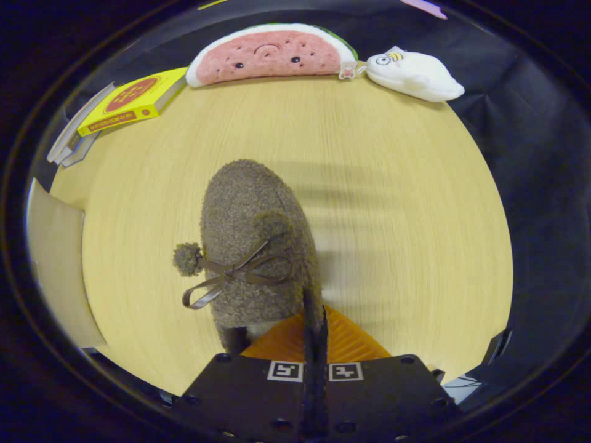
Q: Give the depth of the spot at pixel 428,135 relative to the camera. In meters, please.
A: 0.253
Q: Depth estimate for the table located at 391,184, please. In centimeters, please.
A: 21.4
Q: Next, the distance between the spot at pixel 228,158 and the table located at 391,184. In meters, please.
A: 0.197
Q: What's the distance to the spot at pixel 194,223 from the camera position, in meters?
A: 0.188
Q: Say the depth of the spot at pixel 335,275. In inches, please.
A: 7.0
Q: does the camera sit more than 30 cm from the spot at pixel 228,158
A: No.
